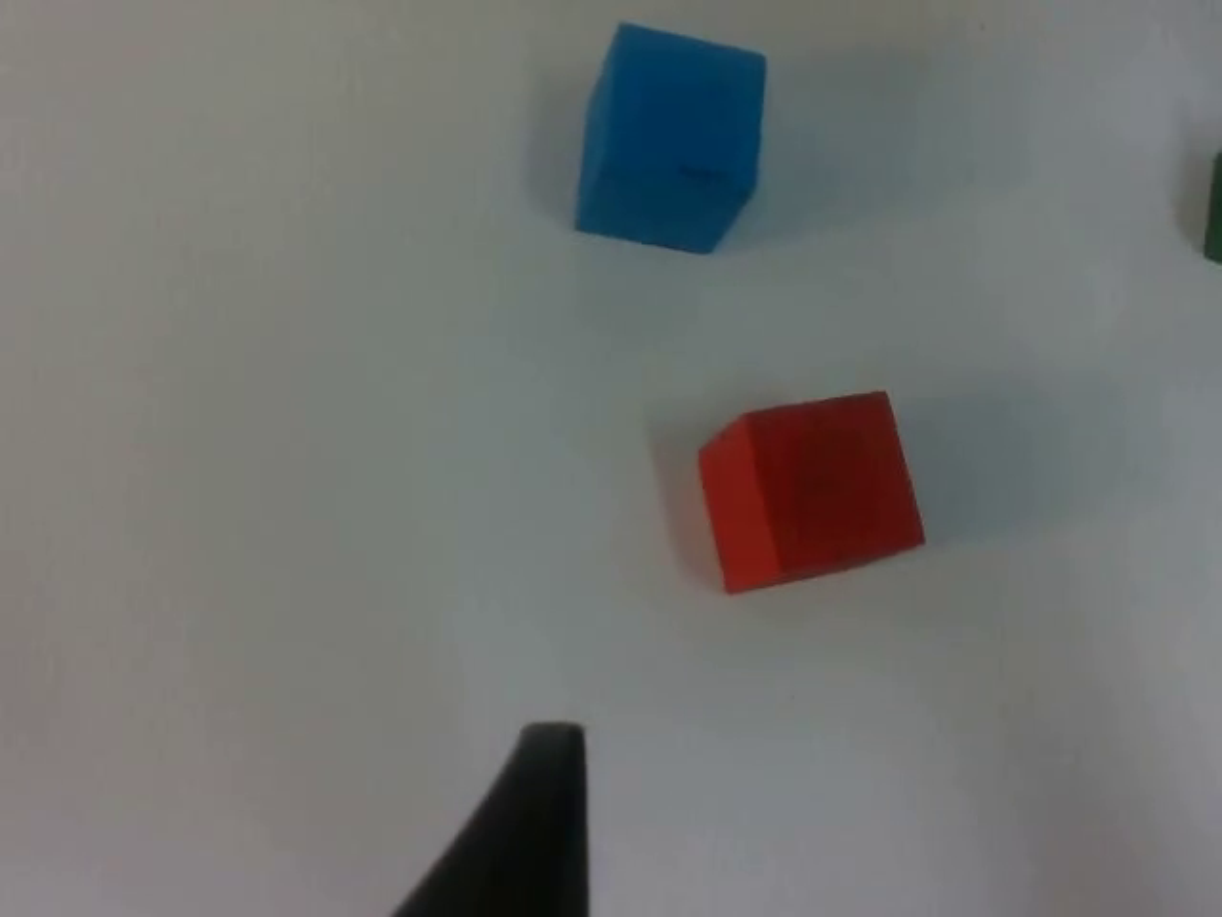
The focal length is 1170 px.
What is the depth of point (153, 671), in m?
0.333
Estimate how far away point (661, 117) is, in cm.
36.0
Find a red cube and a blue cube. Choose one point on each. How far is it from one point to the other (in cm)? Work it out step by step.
Red cube: at (812, 490), depth ≈ 34.2 cm
Blue cube: at (669, 140), depth ≈ 35.9 cm
Gap in the image plane ≈ 11.4 cm
Depth gap = 35.9 - 34.2 = 1.7 cm
Total distance = sqrt(gap in the image plane^2 + depth gap^2) = sqrt(11.4^2 + 1.7^2) = 11.5 cm
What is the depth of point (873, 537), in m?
0.343
